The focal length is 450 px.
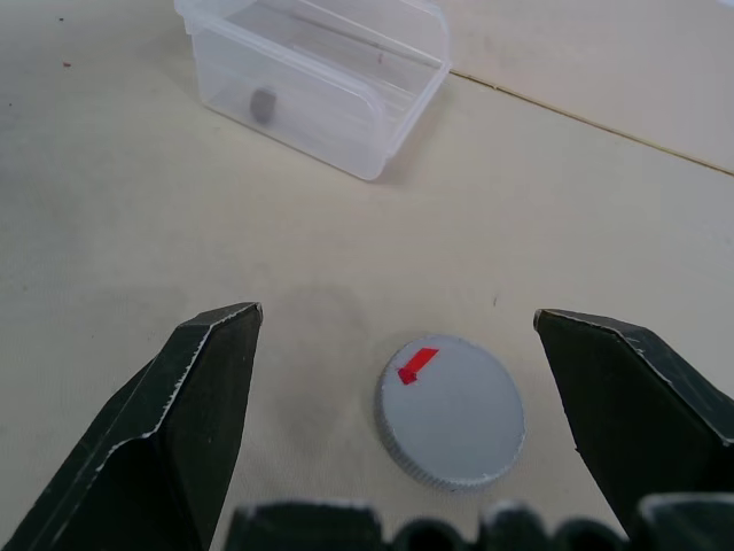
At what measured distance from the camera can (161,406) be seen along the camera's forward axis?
0.198ft

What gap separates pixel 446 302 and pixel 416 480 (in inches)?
2.68

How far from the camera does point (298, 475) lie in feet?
0.416

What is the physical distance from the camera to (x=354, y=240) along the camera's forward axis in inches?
7.30

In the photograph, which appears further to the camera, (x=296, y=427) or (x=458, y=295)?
(x=458, y=295)

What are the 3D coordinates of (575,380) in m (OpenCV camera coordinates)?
(0.041, 0.021, 0.087)

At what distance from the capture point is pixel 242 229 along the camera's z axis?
175mm

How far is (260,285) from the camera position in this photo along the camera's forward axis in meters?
0.162

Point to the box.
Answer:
[315,79]

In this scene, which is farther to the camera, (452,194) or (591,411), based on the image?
(452,194)

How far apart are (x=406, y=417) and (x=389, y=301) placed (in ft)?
0.151

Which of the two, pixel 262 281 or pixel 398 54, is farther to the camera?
pixel 398 54

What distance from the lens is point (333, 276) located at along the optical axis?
6.77 inches

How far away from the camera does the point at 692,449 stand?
60 millimetres

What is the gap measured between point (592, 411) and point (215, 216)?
145 millimetres

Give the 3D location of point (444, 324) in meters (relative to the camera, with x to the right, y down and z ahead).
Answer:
(0.031, 0.019, 0.169)

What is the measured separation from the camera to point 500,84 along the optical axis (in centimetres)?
29.7

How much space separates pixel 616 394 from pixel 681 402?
0.013 meters
